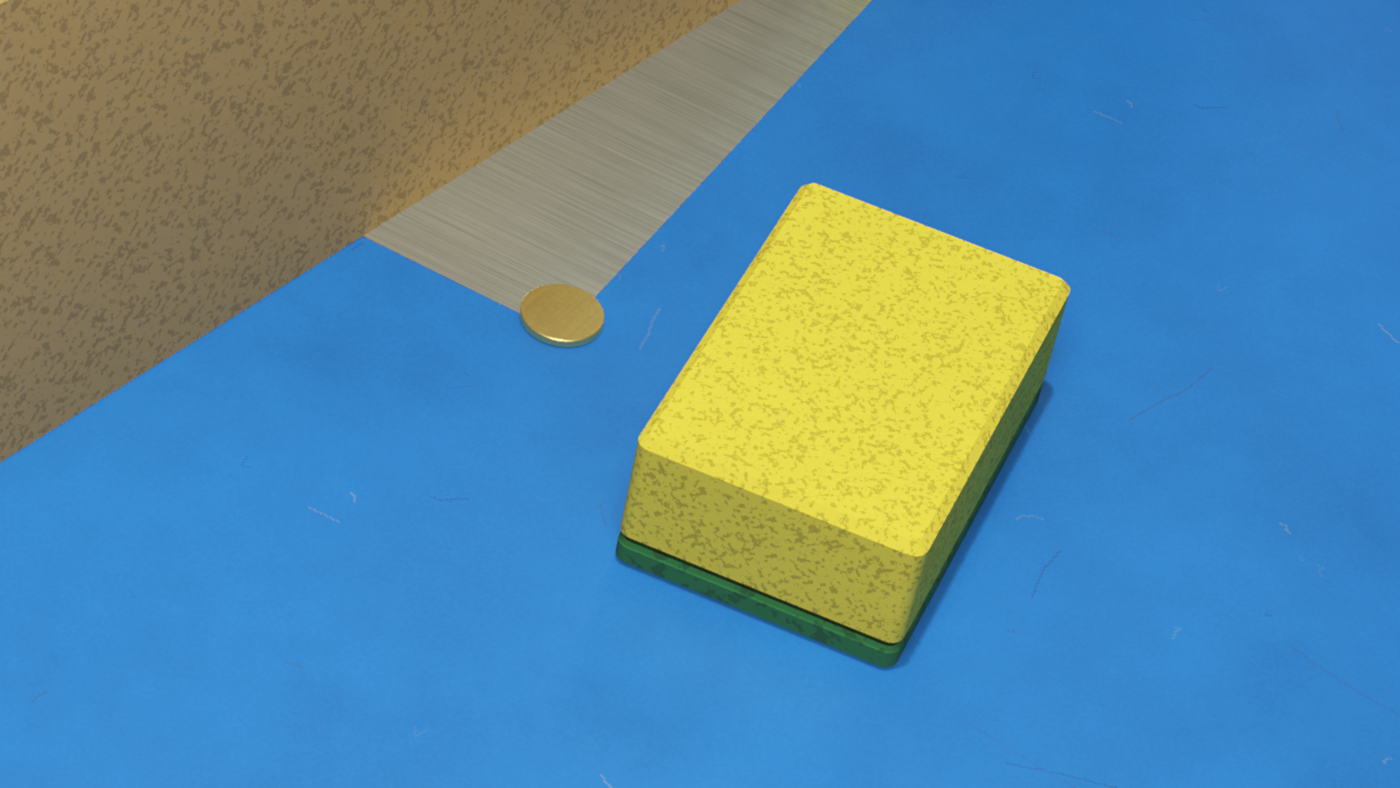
Q: check: width of the sponge < 3 centimetres?
A: no
Q: How wide should I open the fingers to get around the coin, in cm?
A: approximately 1.8 centimetres
Q: Could you tell me how far apart the coin at (561, 315) and the sponge at (841, 423) really are, in cm?
A: approximately 8.5 centimetres
